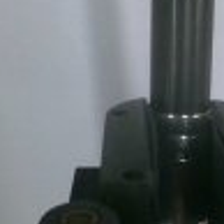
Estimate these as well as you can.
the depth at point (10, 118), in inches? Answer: Close to 7.2 inches.
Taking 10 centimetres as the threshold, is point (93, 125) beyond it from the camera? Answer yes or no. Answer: yes
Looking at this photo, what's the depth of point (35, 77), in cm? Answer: Close to 18.3 centimetres.
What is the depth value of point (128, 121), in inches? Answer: The camera is 3.6 inches from point (128, 121).
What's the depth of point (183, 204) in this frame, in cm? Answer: Around 9.1 centimetres.
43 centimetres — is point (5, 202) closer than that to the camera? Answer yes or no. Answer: yes
